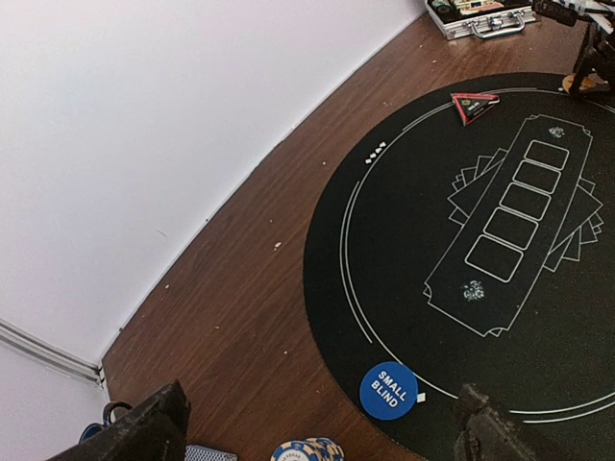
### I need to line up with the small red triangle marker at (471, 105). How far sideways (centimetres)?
19.8 centimeters right

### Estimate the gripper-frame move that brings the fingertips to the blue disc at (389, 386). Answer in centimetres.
5.6 centimeters right; 11.8 centimeters down; 10.6 centimeters forward

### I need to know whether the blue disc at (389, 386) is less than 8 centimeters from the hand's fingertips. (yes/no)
no

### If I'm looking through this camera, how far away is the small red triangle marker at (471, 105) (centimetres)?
36.7 centimeters

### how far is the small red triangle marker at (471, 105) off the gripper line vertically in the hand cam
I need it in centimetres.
9.7 centimeters up

